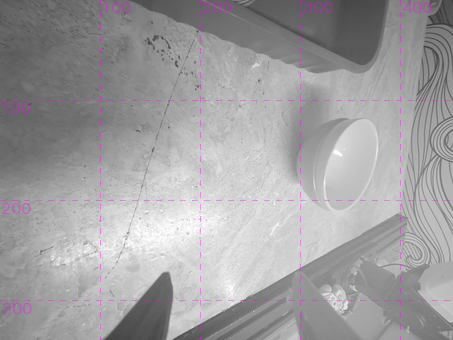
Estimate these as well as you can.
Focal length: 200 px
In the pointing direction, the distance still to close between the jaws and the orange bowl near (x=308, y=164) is 6 inches.
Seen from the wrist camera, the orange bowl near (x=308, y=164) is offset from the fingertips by 4 inches right.
